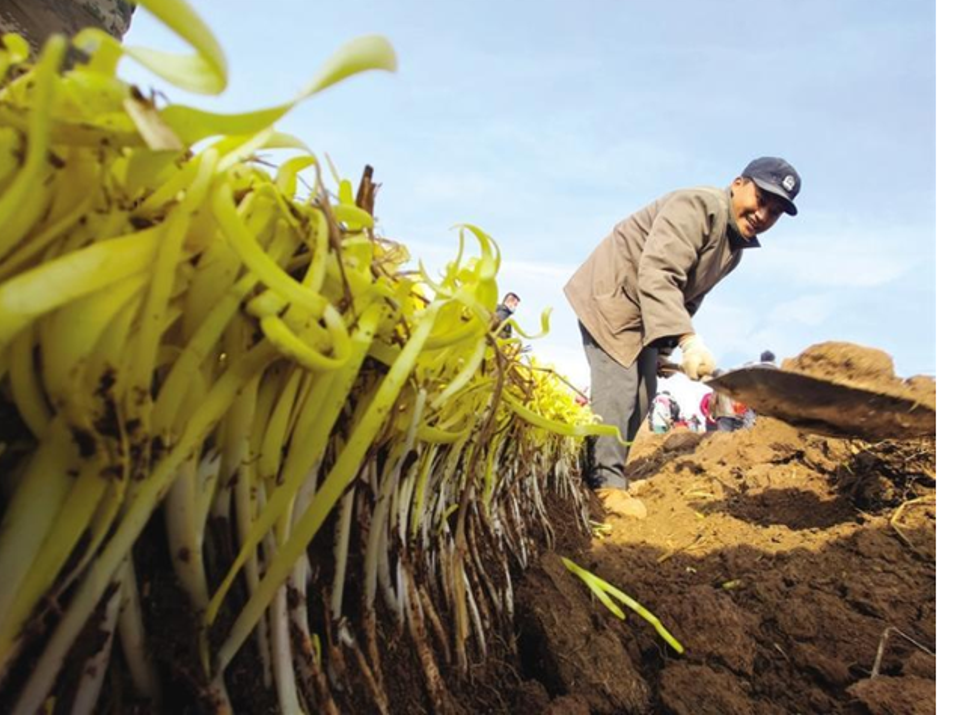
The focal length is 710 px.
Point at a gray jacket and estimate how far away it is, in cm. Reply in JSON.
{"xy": [656, 270], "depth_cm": 277.8}
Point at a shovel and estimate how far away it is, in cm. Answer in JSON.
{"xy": [826, 403], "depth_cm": 189.0}
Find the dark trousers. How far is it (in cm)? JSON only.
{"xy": [617, 406], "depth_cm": 305.5}
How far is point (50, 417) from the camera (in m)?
0.772
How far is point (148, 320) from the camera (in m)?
0.771
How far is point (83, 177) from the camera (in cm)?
77.4
